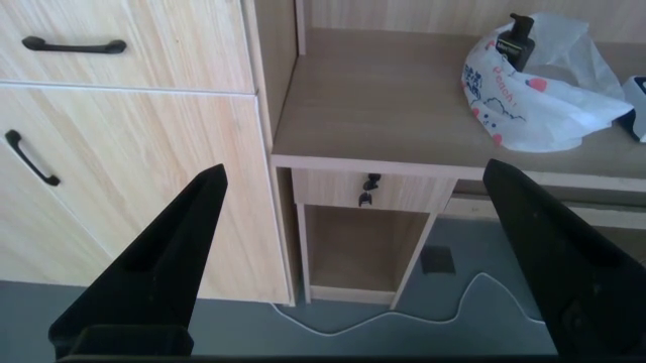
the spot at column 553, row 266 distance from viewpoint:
89 mm.
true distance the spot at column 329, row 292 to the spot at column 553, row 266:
938 mm.
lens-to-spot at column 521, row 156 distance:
524 mm.
